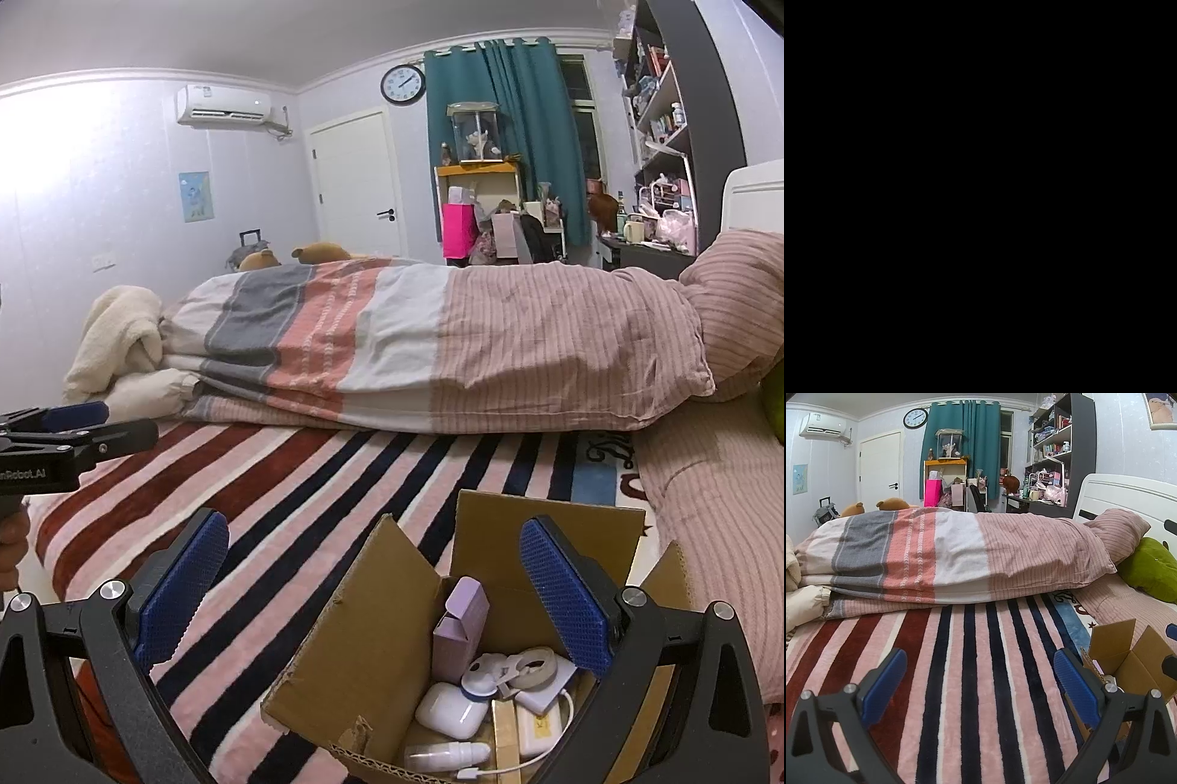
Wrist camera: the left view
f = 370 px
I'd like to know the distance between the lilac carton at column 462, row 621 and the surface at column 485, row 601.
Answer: 32 millimetres
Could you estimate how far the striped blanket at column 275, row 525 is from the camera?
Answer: 444 millimetres
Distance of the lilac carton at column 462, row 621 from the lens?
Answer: 207 millimetres
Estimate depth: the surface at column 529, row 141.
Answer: 2168 millimetres
